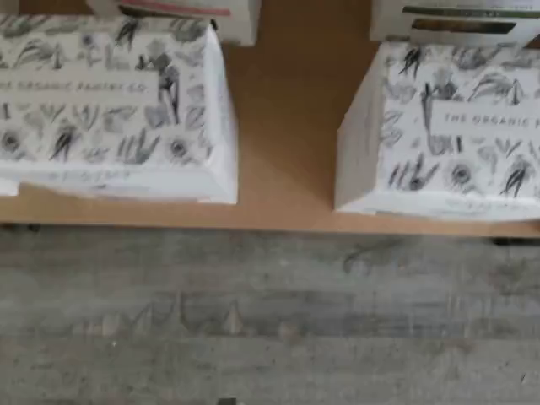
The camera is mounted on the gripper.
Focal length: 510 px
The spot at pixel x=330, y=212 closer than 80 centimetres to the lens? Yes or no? Yes
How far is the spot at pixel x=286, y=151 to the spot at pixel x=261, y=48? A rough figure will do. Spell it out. Eight centimetres
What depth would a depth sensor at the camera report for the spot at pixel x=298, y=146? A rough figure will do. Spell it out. Forty centimetres
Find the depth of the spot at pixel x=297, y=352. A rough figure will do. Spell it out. Forty-six centimetres
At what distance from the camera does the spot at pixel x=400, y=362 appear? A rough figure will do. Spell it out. Forty-six centimetres
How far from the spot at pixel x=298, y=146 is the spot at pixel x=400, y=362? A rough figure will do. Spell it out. Twenty-two centimetres
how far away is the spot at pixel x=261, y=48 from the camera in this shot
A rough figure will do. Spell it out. Forty centimetres
